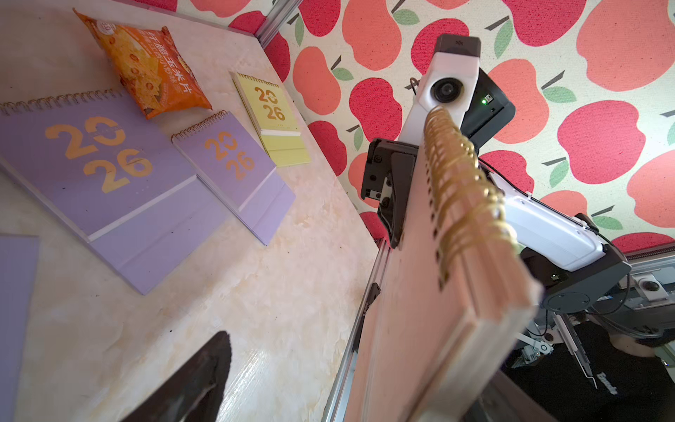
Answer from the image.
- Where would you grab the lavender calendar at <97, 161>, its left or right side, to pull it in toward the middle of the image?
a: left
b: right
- b
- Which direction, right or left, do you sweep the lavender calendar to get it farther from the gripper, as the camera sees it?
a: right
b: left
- b
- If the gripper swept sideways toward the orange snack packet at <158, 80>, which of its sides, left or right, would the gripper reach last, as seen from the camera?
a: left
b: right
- a
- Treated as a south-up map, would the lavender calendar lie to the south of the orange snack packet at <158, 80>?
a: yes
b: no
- b
